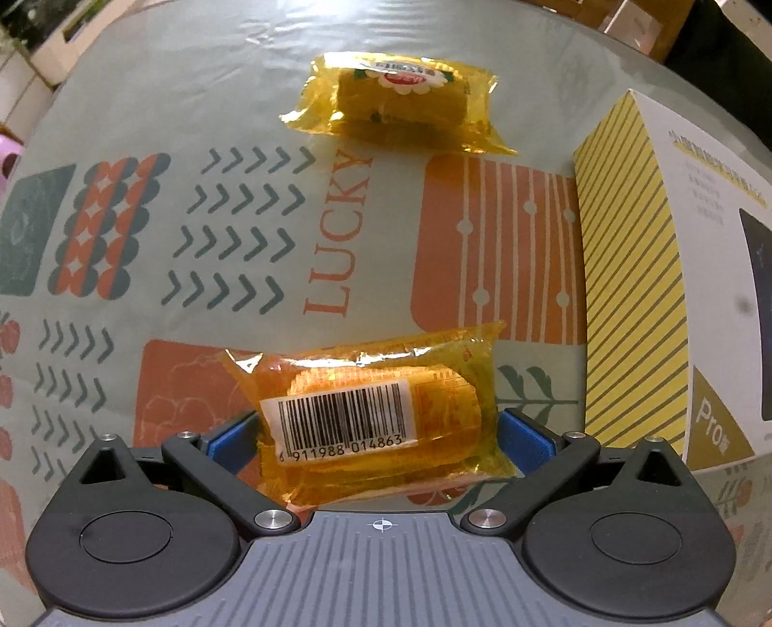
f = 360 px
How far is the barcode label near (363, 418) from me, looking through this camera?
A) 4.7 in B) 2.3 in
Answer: A
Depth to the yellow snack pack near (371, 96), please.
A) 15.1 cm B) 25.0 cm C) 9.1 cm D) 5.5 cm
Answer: A
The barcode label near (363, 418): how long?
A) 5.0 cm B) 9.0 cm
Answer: A
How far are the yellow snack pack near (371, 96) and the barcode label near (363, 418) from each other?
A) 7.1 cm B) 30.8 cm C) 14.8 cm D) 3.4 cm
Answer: C
